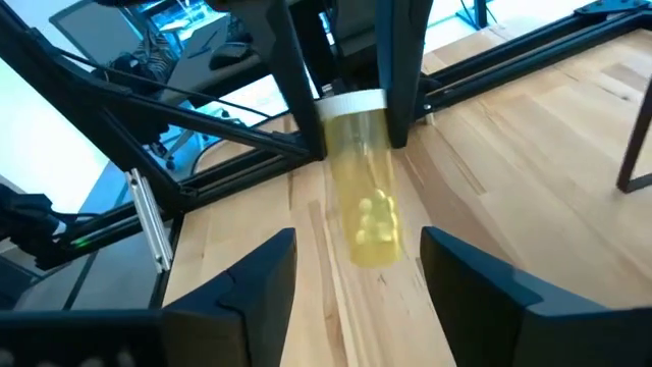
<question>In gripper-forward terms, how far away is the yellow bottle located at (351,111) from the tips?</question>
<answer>2.4cm</answer>
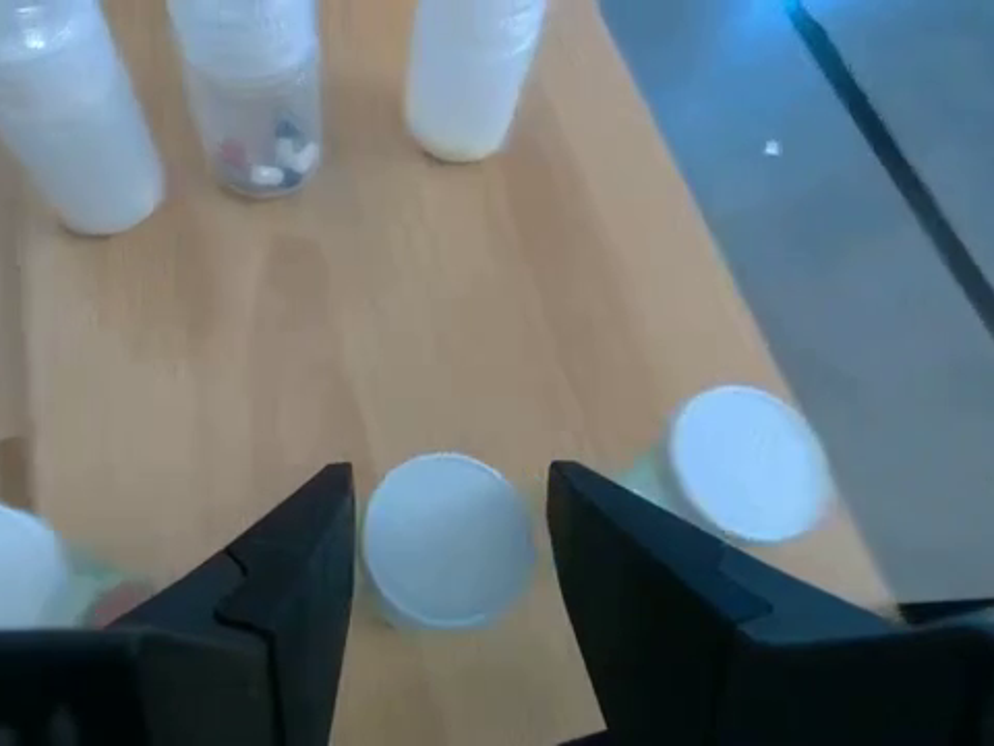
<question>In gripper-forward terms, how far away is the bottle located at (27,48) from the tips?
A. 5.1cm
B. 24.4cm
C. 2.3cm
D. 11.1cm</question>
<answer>A.</answer>
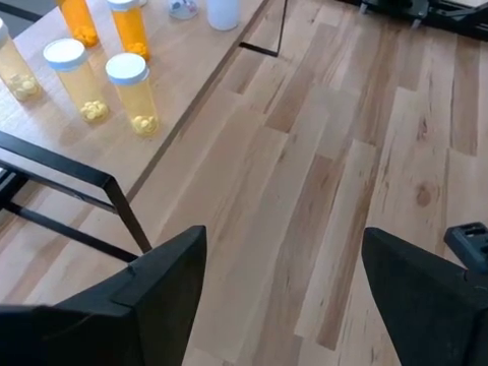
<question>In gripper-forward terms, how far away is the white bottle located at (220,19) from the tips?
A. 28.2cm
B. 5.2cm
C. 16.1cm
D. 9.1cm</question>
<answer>A.</answer>
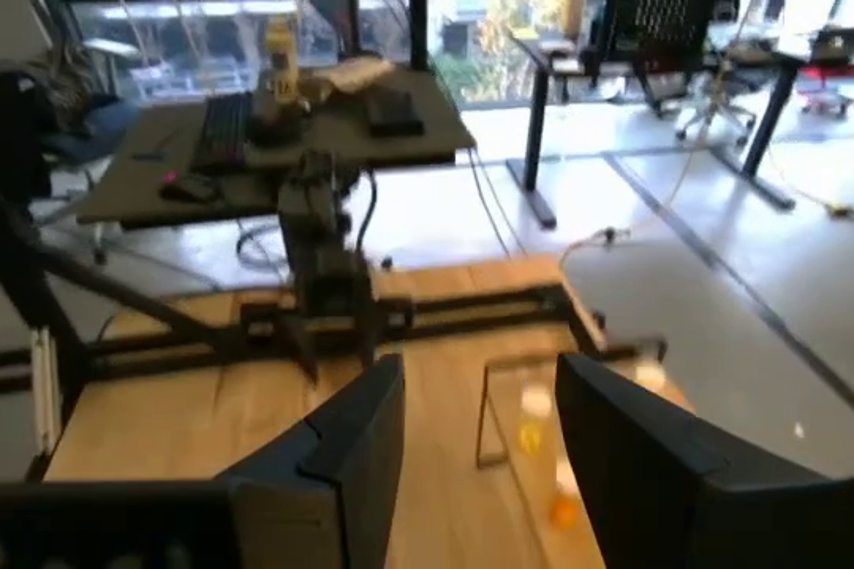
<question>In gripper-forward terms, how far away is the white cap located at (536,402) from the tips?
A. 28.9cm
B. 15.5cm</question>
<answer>A.</answer>
